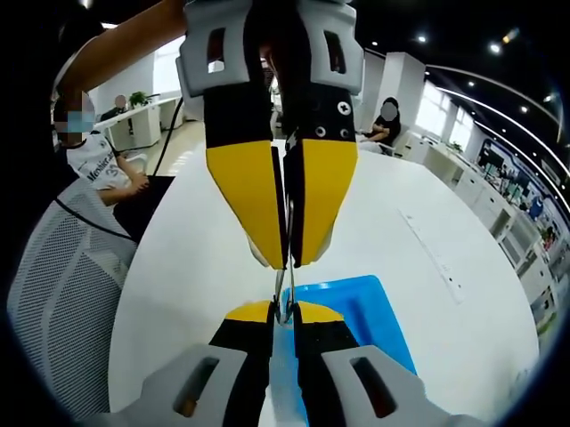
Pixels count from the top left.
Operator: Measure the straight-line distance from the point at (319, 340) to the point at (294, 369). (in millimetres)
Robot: About 150 mm.
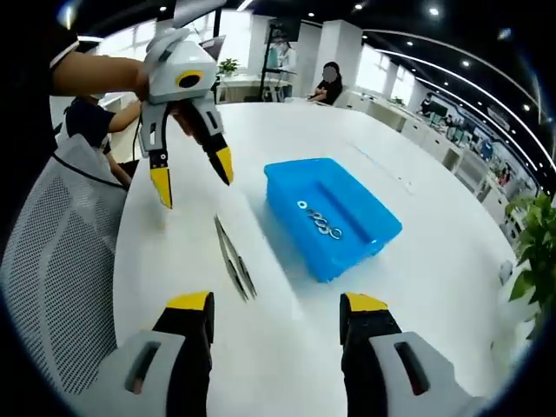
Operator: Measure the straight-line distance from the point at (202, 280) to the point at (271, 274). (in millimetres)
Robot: About 76 mm.
